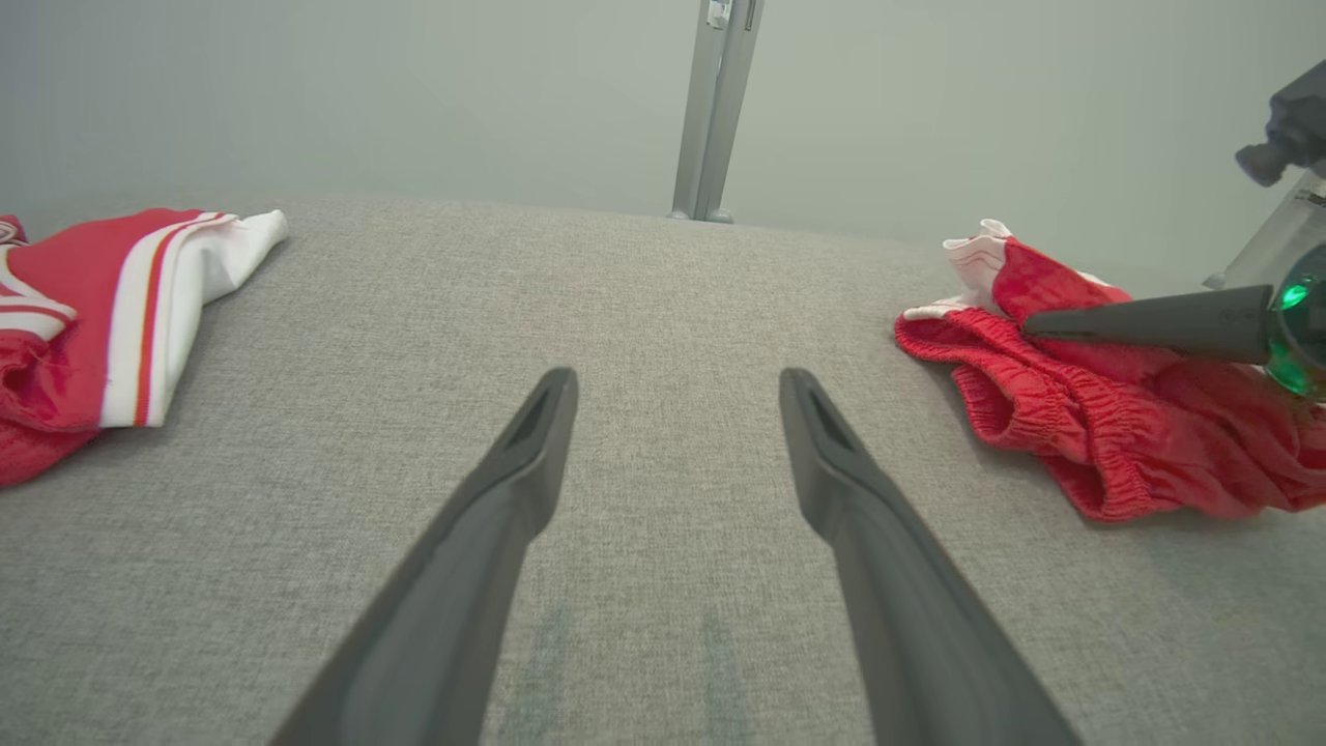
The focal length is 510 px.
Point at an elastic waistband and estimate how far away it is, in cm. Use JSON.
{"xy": [1037, 404], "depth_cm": 19.7}
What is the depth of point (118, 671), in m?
0.125
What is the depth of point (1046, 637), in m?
0.164
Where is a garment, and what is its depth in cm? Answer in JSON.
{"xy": [1078, 456], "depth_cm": 19.5}
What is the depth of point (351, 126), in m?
0.607
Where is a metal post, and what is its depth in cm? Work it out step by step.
Position in the image: (715, 105)
Endpoints: (686, 103), (739, 112)
Size in pixels = √((739 - 686)² + (112 - 103)²) = 54 px
Physical size ≈ 7.0 cm
Distance from the camera = focal length · physical size / size in pixels = 510 · 7.0 / 54 = 66.1 cm
